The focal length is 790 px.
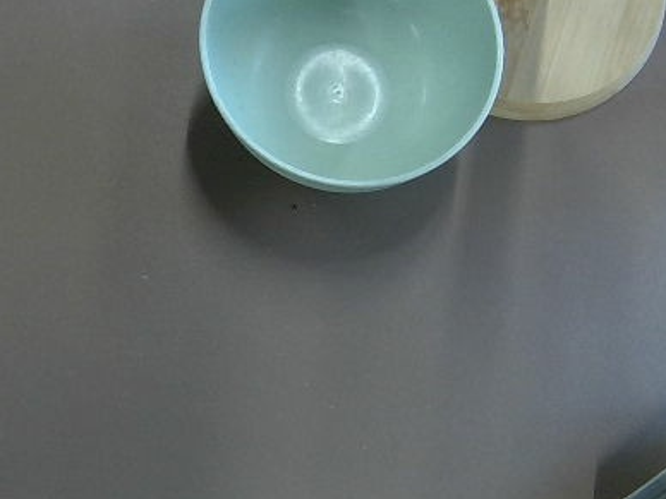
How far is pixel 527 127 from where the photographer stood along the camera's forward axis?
41.9 cm

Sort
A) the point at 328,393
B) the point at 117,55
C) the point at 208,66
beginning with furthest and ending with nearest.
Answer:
the point at 117,55
the point at 328,393
the point at 208,66

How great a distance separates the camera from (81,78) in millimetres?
397

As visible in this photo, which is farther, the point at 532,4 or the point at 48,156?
the point at 532,4

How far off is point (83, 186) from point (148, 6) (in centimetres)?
10.1

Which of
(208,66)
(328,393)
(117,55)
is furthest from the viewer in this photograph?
(117,55)

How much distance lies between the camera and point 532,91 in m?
0.413

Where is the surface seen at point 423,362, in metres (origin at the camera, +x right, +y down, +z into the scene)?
(0.044, 0.055, 0.385)

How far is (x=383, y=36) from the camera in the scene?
0.407 m

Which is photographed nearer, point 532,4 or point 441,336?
point 441,336

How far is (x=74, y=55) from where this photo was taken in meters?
0.399

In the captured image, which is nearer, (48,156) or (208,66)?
(208,66)

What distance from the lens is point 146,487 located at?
1.169 feet

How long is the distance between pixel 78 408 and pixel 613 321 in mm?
263

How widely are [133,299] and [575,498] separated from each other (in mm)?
232

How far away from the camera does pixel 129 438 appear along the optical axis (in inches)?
14.19

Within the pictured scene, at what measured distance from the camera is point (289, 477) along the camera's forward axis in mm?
365

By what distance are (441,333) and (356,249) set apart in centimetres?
5.9

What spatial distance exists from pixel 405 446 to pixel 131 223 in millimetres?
171

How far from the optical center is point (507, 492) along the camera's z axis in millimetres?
375

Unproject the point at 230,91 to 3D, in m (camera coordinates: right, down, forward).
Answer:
(-0.047, -0.072, 0.364)

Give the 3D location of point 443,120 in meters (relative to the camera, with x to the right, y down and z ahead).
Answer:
(0.051, -0.060, 0.378)

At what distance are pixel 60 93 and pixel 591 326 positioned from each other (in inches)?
11.32
